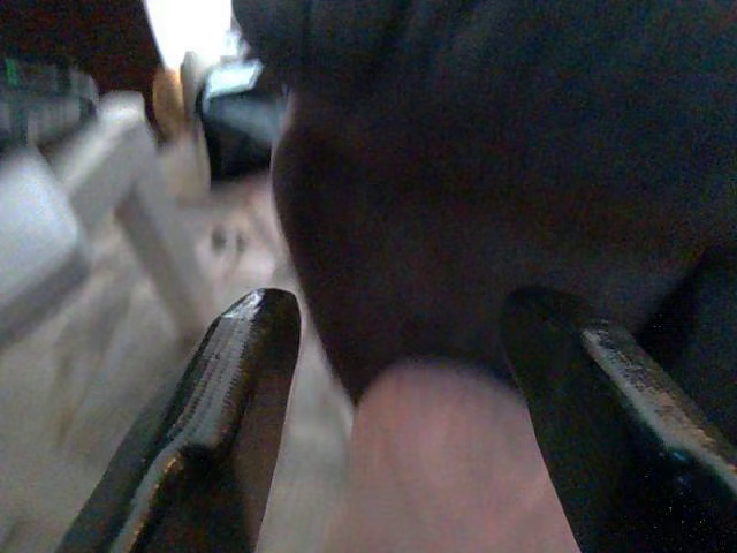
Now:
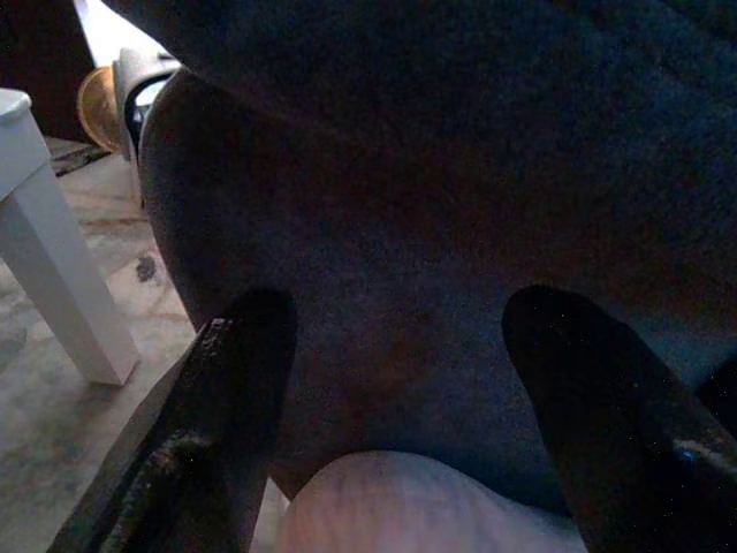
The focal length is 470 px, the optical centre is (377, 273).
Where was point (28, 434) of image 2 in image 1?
[142, 374]
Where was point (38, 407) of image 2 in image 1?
[147, 353]
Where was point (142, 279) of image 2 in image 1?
[217, 247]
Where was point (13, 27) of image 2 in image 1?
[97, 33]
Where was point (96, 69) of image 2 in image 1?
[165, 69]
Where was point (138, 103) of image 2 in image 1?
[206, 96]
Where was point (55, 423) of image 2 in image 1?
[161, 366]
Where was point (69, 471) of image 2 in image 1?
hidden
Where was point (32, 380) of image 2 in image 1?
[140, 333]
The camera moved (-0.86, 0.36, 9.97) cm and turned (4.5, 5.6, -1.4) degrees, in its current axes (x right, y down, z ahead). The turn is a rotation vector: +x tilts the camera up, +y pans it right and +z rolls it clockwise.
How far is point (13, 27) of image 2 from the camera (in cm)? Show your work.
In image 1: (97, 33)
Lens distortion: small
With the camera's turn undone = (97, 33) rotated by (-4.5, -5.6, 1.4) degrees = (49, 57)
Disparity in x = 49 − 13 = 36 px
Pixels from centre = 49 − 377 = -328 px
Depth = (focal length × move right − pixels from centre × move ahead) ÷ disparity = (470 × (-0.86) − (-328) × 9.97) ÷ 36 = (-404.2 − (-3270.16)) ÷ 36 = 2865.96 ÷ 36 = 79.6 cm
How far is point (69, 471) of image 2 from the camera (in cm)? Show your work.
In image 1: hidden, so can't triangulate
Estimated depth ≈ 53.3 cm
